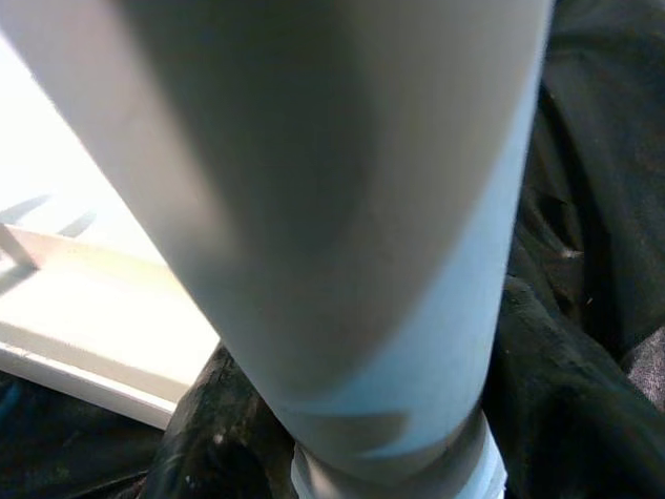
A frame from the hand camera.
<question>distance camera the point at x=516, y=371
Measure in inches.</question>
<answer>2.4 in</answer>
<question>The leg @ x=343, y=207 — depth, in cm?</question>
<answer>4.7 cm</answer>
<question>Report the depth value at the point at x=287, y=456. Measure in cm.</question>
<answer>6.7 cm</answer>
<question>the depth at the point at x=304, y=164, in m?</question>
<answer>0.044 m</answer>
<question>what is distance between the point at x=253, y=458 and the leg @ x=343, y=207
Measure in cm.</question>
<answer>3.7 cm</answer>
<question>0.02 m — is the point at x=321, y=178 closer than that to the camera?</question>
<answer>Nope</answer>
